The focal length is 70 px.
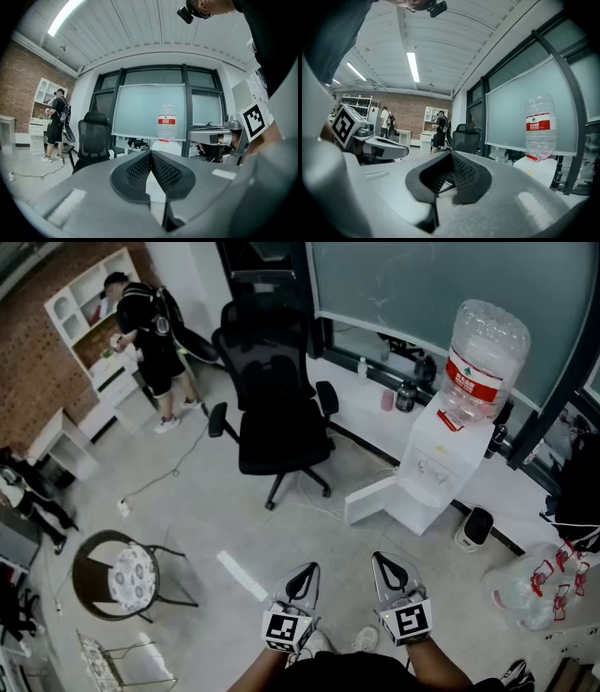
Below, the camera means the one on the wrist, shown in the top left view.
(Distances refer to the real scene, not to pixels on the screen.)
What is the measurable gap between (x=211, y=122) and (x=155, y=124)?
3.857 ft

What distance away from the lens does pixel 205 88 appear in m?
1.20

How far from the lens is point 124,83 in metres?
1.72

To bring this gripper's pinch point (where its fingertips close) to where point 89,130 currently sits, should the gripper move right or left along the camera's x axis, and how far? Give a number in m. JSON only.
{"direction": "left", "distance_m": 0.885}

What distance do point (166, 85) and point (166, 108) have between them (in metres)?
0.96

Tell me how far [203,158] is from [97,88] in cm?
329.1

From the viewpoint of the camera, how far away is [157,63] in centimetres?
146.6

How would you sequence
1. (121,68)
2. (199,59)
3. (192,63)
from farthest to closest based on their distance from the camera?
(121,68)
(192,63)
(199,59)

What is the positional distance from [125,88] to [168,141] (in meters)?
1.56

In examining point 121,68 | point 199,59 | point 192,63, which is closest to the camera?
point 199,59

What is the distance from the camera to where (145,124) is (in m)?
1.43

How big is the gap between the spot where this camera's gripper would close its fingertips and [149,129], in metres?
1.31

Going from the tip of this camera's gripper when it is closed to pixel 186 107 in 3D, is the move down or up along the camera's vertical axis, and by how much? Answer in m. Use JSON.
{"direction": "up", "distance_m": 0.242}

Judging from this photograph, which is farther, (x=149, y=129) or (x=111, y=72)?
(x=111, y=72)

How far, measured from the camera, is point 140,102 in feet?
4.92

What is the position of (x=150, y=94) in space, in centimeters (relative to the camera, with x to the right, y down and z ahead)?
(0.6, -49.8, 148.8)

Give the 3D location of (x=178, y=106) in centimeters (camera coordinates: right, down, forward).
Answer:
(58.8, -21.6, 135.0)

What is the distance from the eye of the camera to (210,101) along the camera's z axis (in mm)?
1243

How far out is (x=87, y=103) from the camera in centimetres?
157.0

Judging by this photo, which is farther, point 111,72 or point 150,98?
point 111,72

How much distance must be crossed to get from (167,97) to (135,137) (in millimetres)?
1088

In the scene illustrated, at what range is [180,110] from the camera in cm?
133.4

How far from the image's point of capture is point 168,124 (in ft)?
2.33

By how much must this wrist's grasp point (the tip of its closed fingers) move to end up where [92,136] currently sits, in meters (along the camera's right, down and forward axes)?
(-0.843, 0.226, 0.726)

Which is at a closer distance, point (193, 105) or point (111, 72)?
point (193, 105)

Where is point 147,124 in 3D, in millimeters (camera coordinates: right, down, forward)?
(-42, 153, 1416)

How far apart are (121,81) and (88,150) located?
1.73 metres
